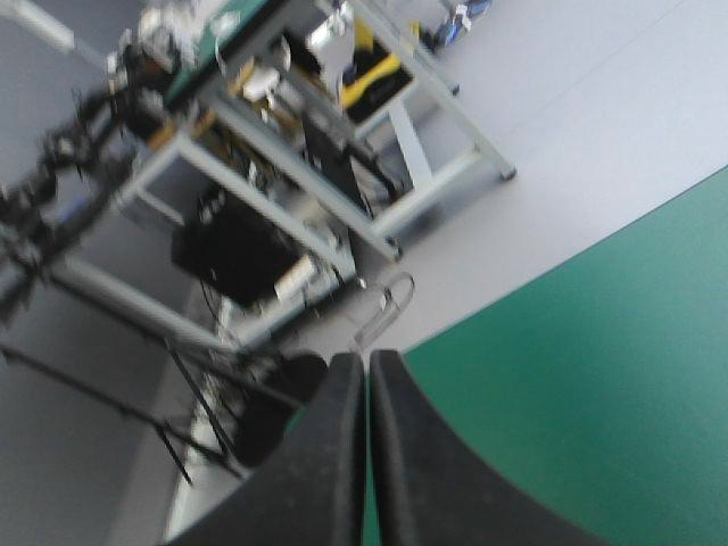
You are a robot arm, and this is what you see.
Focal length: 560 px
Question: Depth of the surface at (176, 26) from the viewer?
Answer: around 6.3 feet

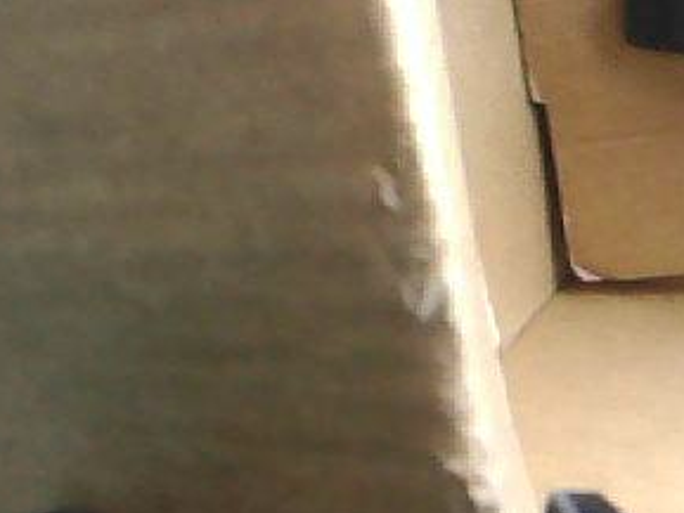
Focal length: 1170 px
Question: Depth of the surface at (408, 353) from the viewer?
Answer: around 0.3 feet

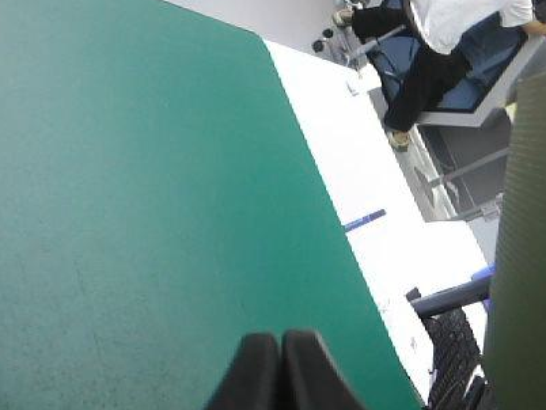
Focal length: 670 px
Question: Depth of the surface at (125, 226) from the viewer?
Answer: around 1.8 feet

